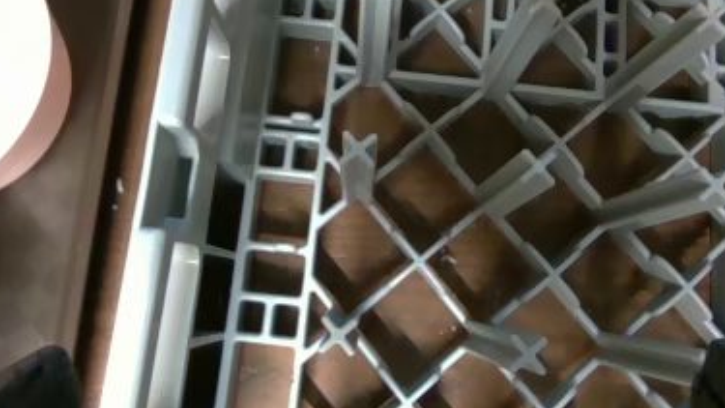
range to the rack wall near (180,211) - 0.189 m
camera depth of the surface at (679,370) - 0.197 m
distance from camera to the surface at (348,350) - 0.244 m
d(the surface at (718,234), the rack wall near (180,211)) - 0.215 m
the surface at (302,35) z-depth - 0.277 m
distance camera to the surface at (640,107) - 0.267 m
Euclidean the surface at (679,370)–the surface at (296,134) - 0.163 m
